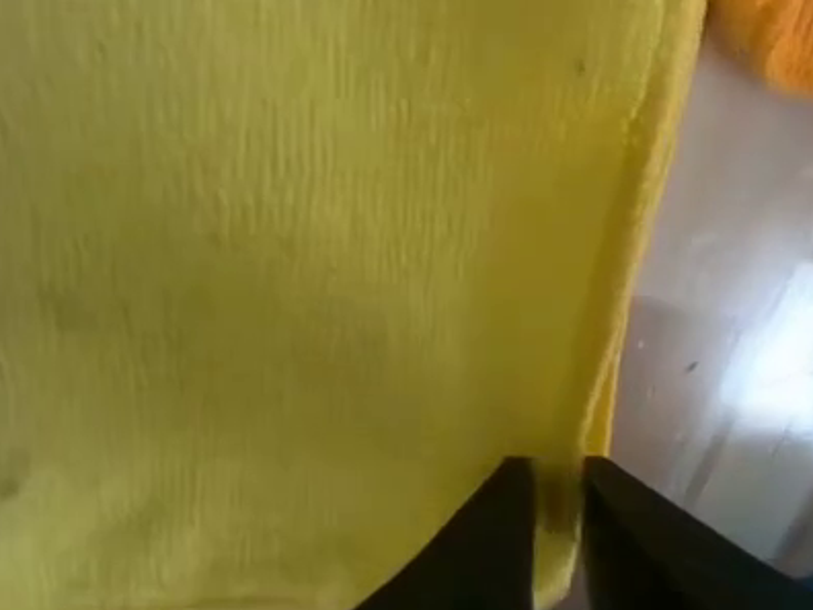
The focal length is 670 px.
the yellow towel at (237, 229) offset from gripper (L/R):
left by 4.6 cm
